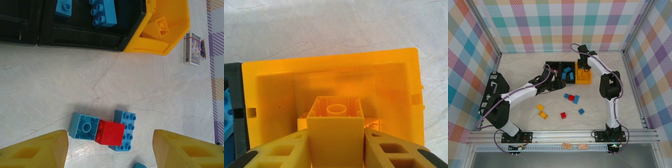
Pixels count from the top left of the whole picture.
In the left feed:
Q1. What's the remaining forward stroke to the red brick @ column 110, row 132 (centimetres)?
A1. 8.6 cm in the pointing direction.

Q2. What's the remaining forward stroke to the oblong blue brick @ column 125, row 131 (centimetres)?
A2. 11.2 cm in the pointing direction.

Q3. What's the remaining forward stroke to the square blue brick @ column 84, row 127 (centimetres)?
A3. 8.2 cm in the pointing direction.

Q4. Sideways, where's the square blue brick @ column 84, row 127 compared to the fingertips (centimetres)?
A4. 3.4 cm left or so.

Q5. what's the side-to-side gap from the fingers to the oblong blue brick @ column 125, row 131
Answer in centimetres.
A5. My estimate is 2.7 cm right.

